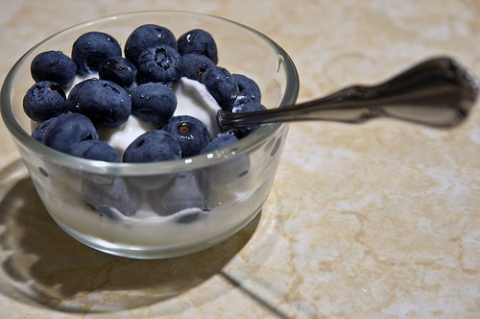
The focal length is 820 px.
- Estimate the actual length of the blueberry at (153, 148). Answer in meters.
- 0.018 meters
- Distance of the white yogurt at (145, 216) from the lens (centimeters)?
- 26.7 centimeters
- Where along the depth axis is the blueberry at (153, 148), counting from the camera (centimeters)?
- 26.7 centimeters
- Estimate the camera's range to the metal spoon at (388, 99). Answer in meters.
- 0.239 meters
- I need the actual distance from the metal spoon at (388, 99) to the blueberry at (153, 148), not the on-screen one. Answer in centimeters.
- 7.8 centimeters
